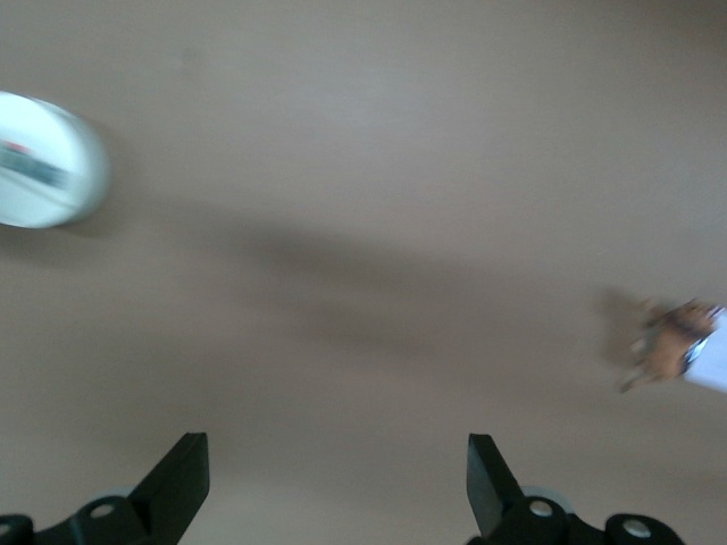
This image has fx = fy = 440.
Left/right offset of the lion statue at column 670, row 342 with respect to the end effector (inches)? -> 12.9in right
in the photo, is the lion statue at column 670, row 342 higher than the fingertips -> yes
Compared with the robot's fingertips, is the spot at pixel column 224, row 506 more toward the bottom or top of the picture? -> bottom
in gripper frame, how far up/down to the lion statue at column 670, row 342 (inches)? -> 1.2in down
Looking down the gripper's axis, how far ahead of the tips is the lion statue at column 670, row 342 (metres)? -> 0.292m
